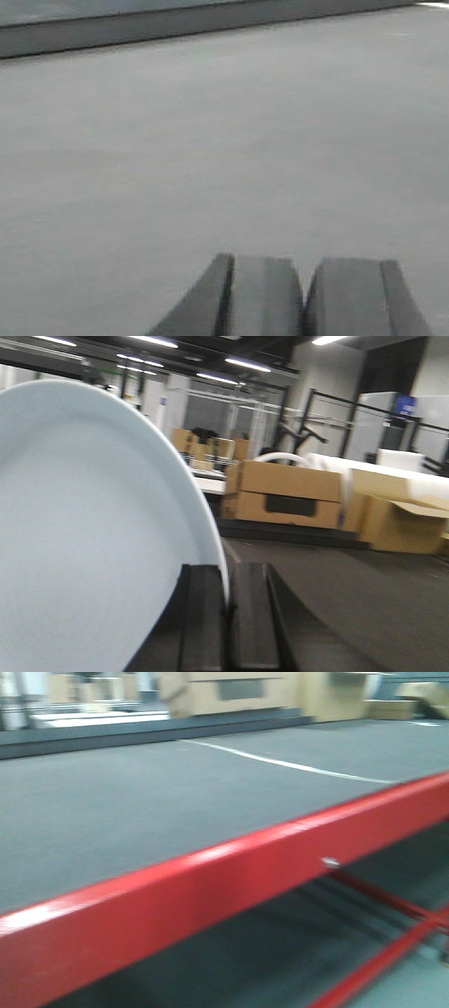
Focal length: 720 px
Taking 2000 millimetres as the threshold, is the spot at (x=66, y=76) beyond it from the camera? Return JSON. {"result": false}
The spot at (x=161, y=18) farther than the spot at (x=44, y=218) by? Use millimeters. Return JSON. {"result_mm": 561}
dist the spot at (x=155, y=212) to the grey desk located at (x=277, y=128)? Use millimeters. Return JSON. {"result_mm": 202}
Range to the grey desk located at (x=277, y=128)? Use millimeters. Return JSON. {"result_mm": 698}
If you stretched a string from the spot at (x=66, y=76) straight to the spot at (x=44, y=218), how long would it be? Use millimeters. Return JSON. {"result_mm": 398}
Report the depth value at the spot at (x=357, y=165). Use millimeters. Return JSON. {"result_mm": 605}
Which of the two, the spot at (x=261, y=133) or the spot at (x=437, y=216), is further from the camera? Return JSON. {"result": "spot at (x=261, y=133)"}
